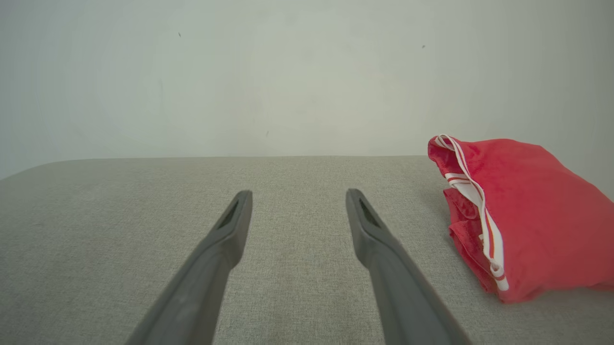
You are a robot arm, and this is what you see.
Query: closer one? the surface at (210, 44) / the garment near (523, 216)
[A] the garment near (523, 216) [B] the surface at (210, 44)
Result: A
Query: How far back from the lens is the surface at (325, 247)?
[A] 0.252 m [B] 0.436 m
Result: A
Query: Compute the depth of the surface at (357, 27) in camera coordinates.
[A] 0.518 m [B] 0.122 m [C] 0.252 m
Result: A
Query: From where this photo was taken, how far away is the surface at (195, 189)?
[A] 0.358 m [B] 0.698 m
Result: A
Query: Camera distance of the surface at (227, 95)?
[A] 0.880 m [B] 0.604 m
Result: B
Query: What depth would a depth sensor at the camera report for the surface at (412, 113)?
[A] 1.077 m [B] 0.604 m [C] 0.190 m [D] 0.338 m
Result: B
Query: what depth is the surface at (419, 108) at
[A] 0.596 m [B] 2.547 m [C] 1.232 m
Result: A
